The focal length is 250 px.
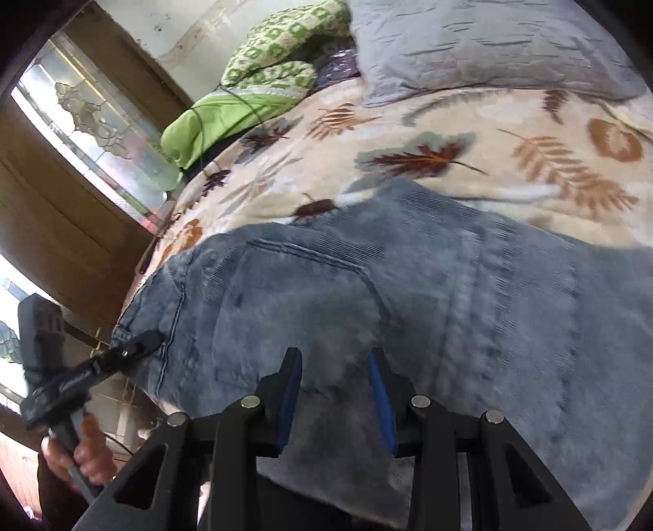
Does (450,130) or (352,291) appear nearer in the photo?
(352,291)

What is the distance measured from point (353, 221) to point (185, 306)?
177 mm

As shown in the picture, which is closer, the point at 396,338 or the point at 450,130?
the point at 396,338

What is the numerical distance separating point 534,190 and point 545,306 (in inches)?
4.78

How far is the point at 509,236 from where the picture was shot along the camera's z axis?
0.13 m

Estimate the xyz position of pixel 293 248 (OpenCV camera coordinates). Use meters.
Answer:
(-0.028, -0.030, 0.186)

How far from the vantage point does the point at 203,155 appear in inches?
20.01

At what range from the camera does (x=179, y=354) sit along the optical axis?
7.86 inches

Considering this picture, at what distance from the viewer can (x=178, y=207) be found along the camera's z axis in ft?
1.61

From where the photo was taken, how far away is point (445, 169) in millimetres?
212

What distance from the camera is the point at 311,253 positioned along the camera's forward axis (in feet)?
0.60

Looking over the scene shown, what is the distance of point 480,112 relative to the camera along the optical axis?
0.24 meters

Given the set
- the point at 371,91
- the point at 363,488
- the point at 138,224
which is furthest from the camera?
the point at 138,224

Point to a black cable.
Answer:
[248, 105]

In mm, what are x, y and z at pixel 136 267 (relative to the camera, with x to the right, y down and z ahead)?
(-522, -55, 525)

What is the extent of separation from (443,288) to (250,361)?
0.442ft

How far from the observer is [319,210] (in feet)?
0.83

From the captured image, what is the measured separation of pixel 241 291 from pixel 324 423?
11.2cm
